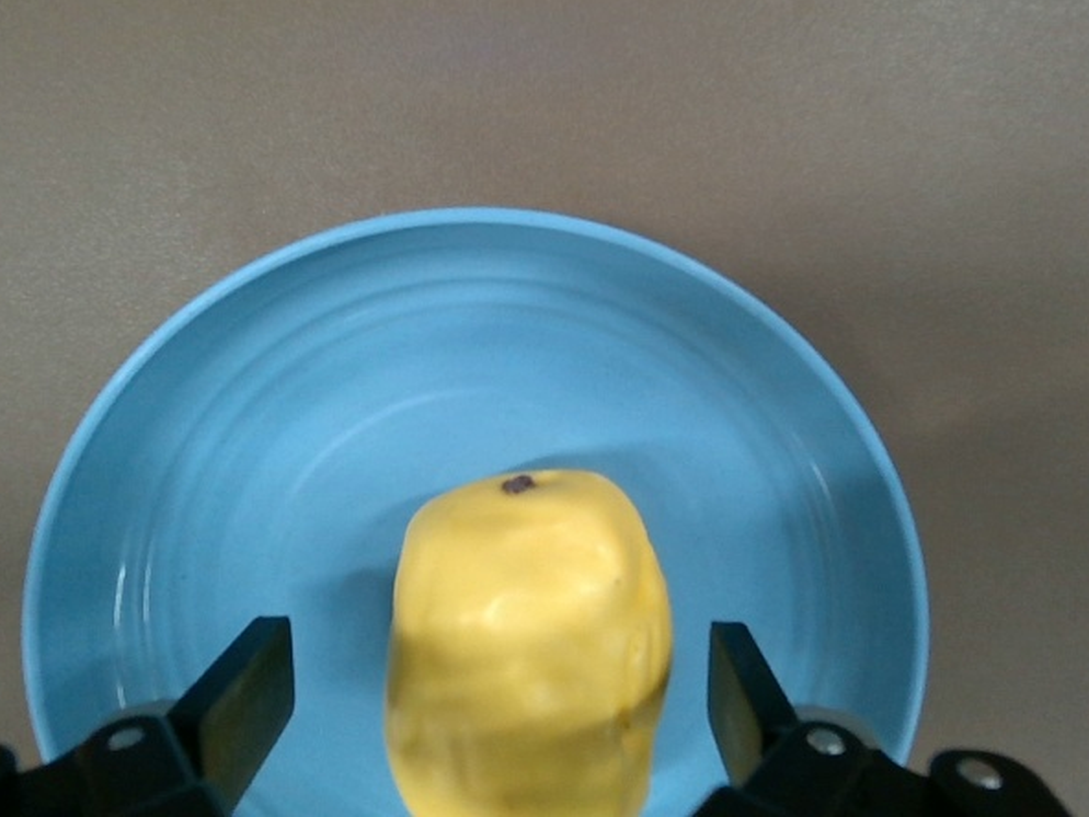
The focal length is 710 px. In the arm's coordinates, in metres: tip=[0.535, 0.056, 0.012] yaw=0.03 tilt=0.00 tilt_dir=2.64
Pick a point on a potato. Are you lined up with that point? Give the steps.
Potato: pixel (530, 643)
Where the gripper would land: (507, 637)
Error right in the picture ≈ 0.006 m
Error up in the picture ≈ 0.013 m
Picture right, in the arm's axes = (cos(yaw), sin(yaw)) = (cos(0.03), sin(0.03)) = (1.000, 0.030)
Picture up, in the arm's axes = (-sin(yaw), cos(yaw)) = (-0.030, 1.000)
Move = error right × picture right + error up × picture up = 0.006 × (1.000, 0.030) + 0.013 × (-0.030, 1.000) = (0.006, 0.013) m
Target = tip + move = (0.535, 0.056) + (0.006, 0.013) = (0.541, 0.069) m
Distance to move = √(0.006² + 0.013²) = 0.014 m
Lined up (within 0.02 m)? 0.014 < 0.02, so yes
